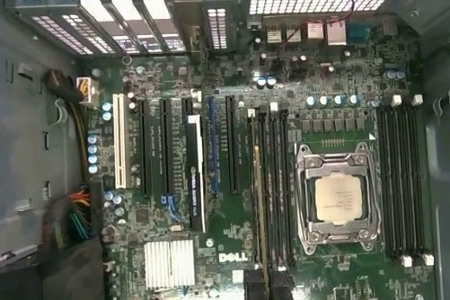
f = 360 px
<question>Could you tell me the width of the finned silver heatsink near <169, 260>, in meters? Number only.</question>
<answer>0.043</answer>
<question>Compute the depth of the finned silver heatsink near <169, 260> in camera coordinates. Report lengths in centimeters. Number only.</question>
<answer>32.0</answer>
